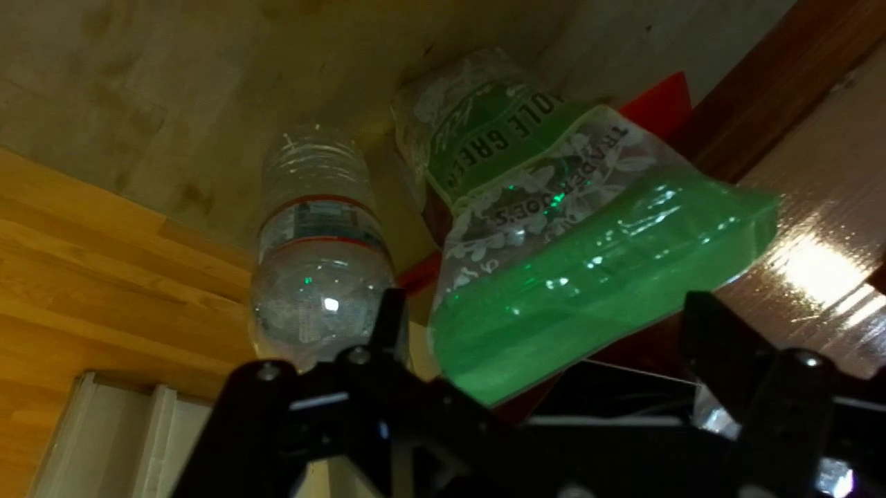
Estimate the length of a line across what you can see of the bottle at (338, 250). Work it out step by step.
Actual span ~ 5.5 cm
Edges: (258, 243), (388, 255)
Span in pixels = sqrt((388 - 258)**2 + (255 - 243)**2) = 131 px
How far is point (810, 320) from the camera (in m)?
0.30
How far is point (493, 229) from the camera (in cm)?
19.2
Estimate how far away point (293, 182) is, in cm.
25.1
